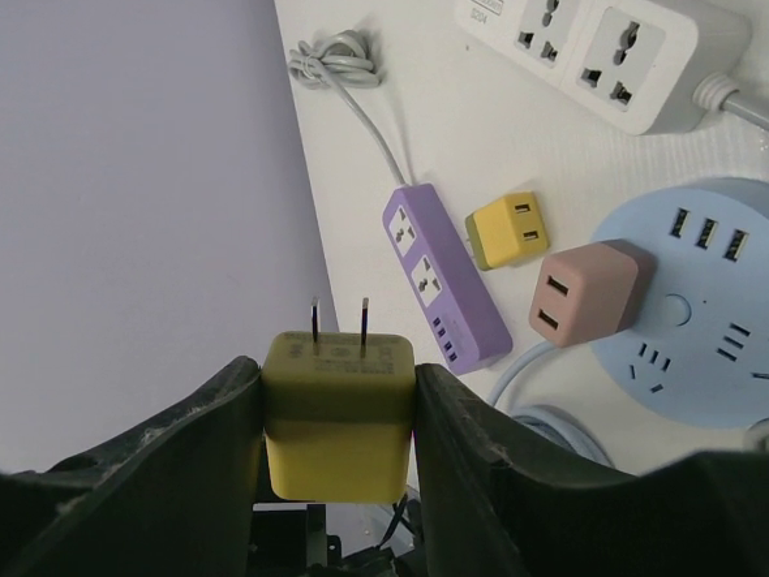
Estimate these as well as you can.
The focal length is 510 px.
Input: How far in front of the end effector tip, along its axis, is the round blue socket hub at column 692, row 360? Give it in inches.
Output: ~1.7 in.
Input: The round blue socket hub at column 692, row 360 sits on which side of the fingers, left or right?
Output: Right.
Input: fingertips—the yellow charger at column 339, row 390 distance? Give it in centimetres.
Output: ~2.0 cm.
